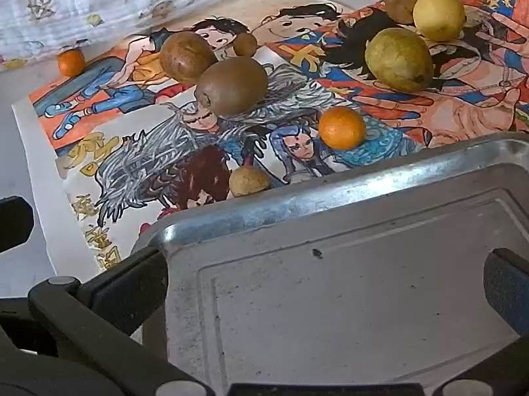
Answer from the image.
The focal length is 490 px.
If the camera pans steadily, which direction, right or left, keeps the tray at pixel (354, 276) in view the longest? right
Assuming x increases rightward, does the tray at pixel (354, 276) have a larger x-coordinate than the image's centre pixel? yes
